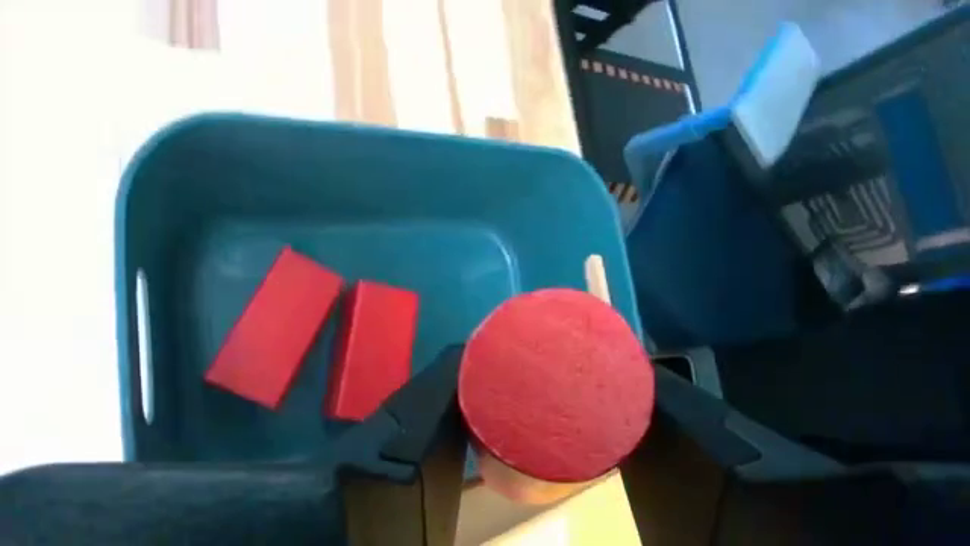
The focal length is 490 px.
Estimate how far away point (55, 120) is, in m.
0.20
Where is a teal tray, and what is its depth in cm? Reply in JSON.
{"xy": [167, 181], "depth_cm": 16.3}
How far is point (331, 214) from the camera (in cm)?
23.9
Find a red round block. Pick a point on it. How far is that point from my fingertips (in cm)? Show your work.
Where the fingertips would meet: pixel (535, 363), depth ≈ 11.0 cm
Red round block: pixel (556, 384), depth ≈ 7.4 cm
Forward = object depth - fingertip depth = 7.4 - 11.0 = -3.6 cm
Right of the fingertips ≈ 0.0 cm
Down from the fingertips ≈ -0.3 cm
Total distance = √(forward² + right² + down²) = √((-3.6)² + 0.0² + (-0.3)²) = 3.6 cm
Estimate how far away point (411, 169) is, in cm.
22.2
